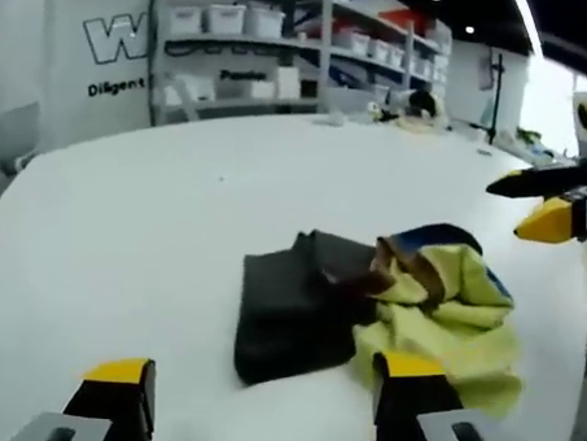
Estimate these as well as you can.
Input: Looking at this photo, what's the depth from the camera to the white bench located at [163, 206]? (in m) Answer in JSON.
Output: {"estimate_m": 0.349}
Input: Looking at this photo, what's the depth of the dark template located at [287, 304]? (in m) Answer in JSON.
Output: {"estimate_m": 0.194}
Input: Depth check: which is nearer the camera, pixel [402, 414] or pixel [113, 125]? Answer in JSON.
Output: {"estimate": "pixel [402, 414]"}
